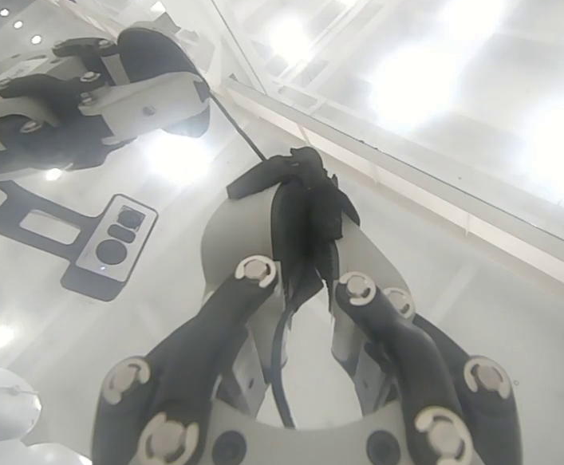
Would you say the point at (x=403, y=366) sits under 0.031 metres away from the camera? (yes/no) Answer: no
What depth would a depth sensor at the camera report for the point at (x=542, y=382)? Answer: About 3.48 metres.
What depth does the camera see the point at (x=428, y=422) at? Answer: 0.07 metres from the camera.
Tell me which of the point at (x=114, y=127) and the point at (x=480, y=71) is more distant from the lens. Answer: I'd go with the point at (x=480, y=71).
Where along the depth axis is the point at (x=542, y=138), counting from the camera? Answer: Roughly 3.43 metres from the viewpoint.
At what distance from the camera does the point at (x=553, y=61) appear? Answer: 3.37 metres from the camera.
